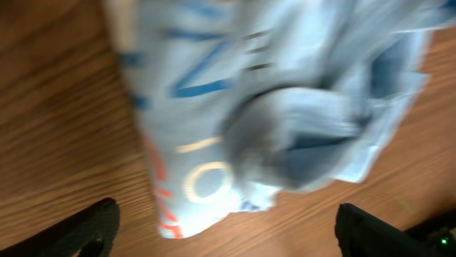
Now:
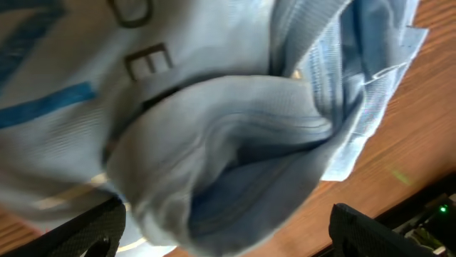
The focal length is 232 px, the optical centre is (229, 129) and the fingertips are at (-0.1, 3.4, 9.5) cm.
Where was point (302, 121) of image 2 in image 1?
[338, 122]
